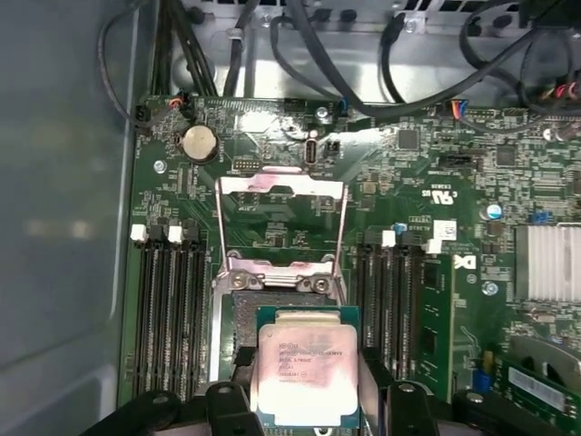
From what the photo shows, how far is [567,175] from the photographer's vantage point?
8.26 inches

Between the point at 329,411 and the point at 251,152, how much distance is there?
0.467ft

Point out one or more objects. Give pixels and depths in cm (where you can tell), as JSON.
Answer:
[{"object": "small silver-grey square cpu", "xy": [307, 350], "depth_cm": 15.7}, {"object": "silvery metal-frame cpu cover", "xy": [313, 186]}]

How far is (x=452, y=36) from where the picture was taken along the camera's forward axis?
23.2cm

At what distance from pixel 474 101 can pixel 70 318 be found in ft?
0.84

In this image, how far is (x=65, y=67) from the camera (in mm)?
152

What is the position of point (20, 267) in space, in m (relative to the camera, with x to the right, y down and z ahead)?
(-0.099, 0.017, 0.132)

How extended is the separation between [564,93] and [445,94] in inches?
2.68

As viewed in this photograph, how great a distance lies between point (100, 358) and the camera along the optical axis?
0.623 ft

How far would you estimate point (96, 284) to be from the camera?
184 mm

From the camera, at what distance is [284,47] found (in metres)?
0.23

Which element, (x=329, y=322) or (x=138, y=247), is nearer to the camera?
(x=329, y=322)

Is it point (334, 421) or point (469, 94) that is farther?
point (469, 94)

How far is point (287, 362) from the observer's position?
0.511 feet

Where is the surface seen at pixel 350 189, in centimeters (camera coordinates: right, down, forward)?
(3.7, -1.9, 21.1)

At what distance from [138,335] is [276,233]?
97 mm

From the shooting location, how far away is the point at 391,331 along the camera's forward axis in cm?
20.2

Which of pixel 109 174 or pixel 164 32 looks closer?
pixel 109 174
